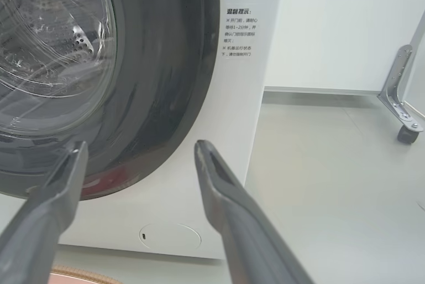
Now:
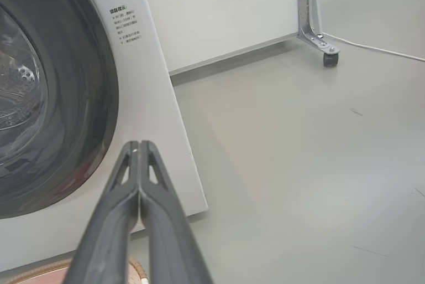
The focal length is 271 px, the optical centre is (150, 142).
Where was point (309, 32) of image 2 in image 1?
[393, 97]
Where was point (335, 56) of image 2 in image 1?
[415, 133]
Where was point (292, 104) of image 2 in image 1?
[351, 169]
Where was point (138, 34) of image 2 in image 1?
[248, 50]
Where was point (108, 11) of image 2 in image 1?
[225, 10]
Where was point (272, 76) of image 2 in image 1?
[335, 129]
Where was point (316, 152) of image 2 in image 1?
[366, 237]
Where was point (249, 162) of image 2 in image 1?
[286, 218]
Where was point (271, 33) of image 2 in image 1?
[351, 83]
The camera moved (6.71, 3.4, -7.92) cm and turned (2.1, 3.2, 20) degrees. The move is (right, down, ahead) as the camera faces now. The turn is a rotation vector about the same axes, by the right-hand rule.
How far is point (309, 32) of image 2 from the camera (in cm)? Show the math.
Match in image 1: (393, 97)
Lens distortion: too large to triangulate
Estimated depth ≈ 100.7 cm
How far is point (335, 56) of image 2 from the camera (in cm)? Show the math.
Match in image 1: (415, 133)
Lens distortion: too large to triangulate
Estimated depth ≈ 89.4 cm
